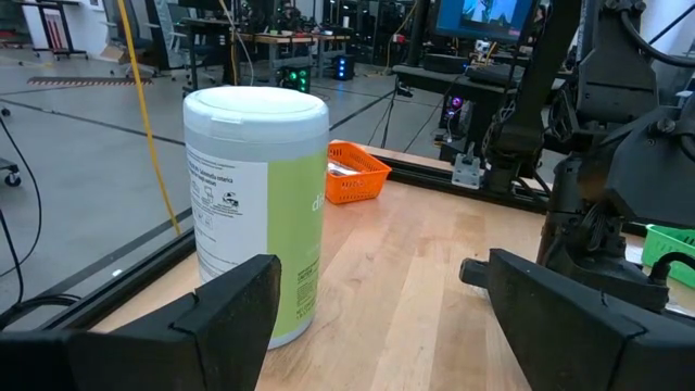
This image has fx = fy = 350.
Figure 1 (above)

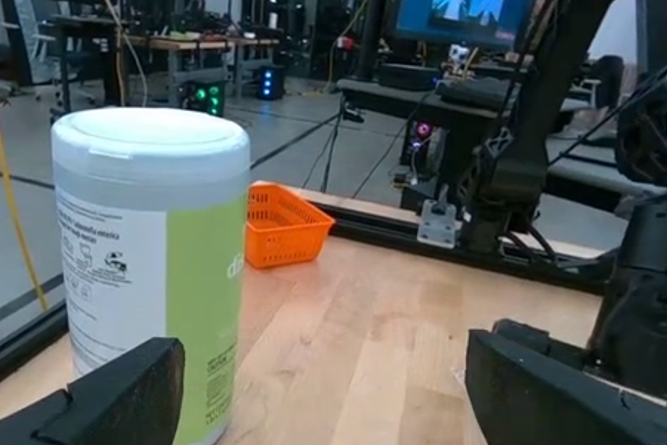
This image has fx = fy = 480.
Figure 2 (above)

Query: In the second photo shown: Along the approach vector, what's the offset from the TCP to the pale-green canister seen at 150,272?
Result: About 13.3 cm along the axis.
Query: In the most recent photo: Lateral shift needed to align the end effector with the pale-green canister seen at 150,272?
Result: Approximately 7.7 cm to the left.
